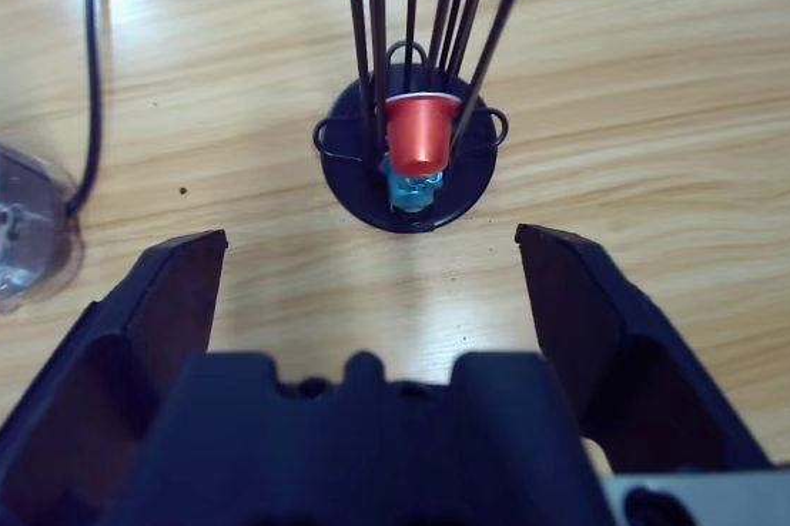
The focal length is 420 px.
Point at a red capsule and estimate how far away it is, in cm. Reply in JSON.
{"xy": [418, 119], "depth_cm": 16.7}
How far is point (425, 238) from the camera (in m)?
0.266
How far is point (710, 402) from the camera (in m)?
0.061
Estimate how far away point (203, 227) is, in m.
0.272
